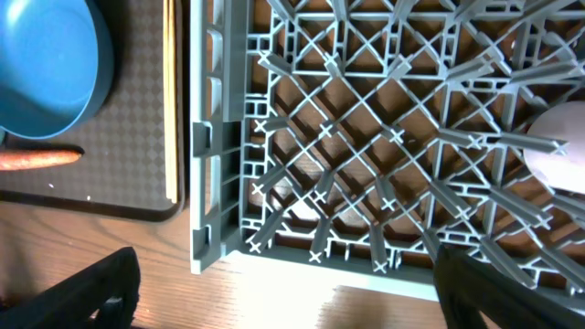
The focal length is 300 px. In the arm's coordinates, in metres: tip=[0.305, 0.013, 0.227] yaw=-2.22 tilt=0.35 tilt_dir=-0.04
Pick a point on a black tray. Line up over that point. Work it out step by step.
Black tray: at (111, 185)
Going straight down, the gripper lands at: (335, 166)
Offset right in the picture ≈ -0.297 m
Offset up in the picture ≈ -0.040 m
Picture right, in the arm's axes = (cos(yaw), sin(yaw)) = (cos(-2.22), sin(-2.22)) = (-0.605, -0.797)
Picture up, in the arm's axes = (-sin(yaw), cos(yaw)) = (0.797, -0.605)
Move = offset right × picture right + offset up × picture up = -0.297 × (-0.605, -0.797) + (-0.040) × (0.797, -0.605) = (0.148, 0.261) m
Goal = tip + move = (0.305, 0.013) + (0.148, 0.261) = (0.453, 0.274) m
Distance to move = √(0.148² + 0.261²) = 0.300 m
Lined up before moving (within 0.02 m)? 0.300 ≥ 0.02, so no
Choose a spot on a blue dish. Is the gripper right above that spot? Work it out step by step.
Blue dish: at (56, 42)
Going straight down, the gripper lands at: (335, 166)
Offset right in the picture ≈ -0.352 m
Offset up in the picture ≈ 0.145 m
Picture right, in the arm's axes = (cos(yaw), sin(yaw)) = (cos(-2.22), sin(-2.22)) = (-0.605, -0.797)
Picture up, in the arm's axes = (-sin(yaw), cos(yaw)) = (0.797, -0.605)
Move = offset right × picture right + offset up × picture up = -0.352 × (-0.605, -0.797) + 0.145 × (0.797, -0.605) = (0.329, 0.193) m
Goal = tip + move = (0.305, 0.013) + (0.329, 0.193) = (0.634, 0.206) m
Distance to move = √(0.329² + 0.193²) = 0.381 m
Lined up (within 0.02 m)? 0.381 ≥ 0.02, so no
